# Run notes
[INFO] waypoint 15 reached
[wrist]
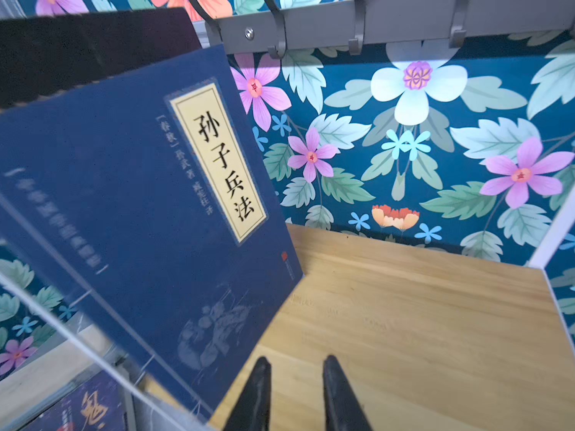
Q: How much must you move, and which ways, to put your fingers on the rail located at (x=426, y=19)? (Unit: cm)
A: 10.7 to the right, 13.0 up, 18.6 forward
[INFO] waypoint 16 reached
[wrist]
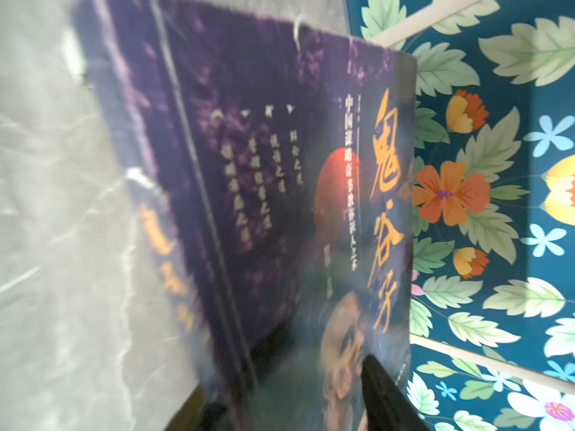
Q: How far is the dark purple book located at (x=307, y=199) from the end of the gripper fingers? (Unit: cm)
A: 5.8
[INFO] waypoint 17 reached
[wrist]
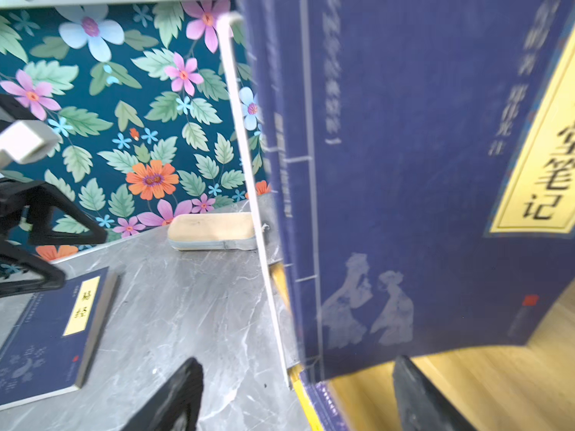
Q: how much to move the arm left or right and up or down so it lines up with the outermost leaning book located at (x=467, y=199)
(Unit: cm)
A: 6.9 to the right, 4.9 up
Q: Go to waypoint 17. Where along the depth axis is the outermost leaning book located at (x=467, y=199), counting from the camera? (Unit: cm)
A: 10.1
